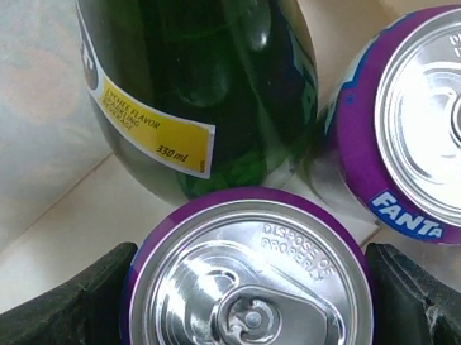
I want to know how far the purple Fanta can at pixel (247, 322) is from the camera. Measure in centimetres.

11.0

